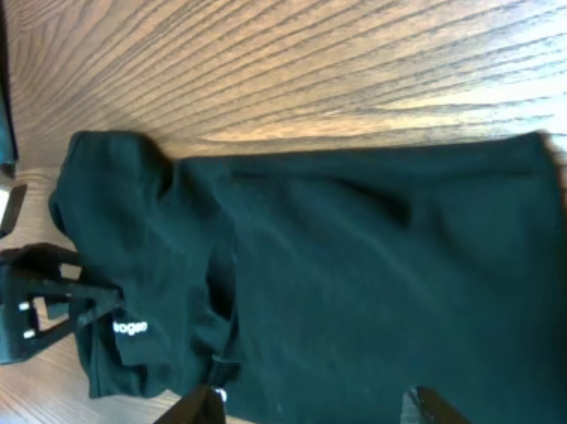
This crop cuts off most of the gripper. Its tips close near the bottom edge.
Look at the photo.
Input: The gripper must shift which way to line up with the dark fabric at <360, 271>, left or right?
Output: Right
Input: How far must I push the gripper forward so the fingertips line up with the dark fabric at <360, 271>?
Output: 15.4 cm
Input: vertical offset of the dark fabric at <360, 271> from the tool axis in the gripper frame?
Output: Down: 5.4 cm
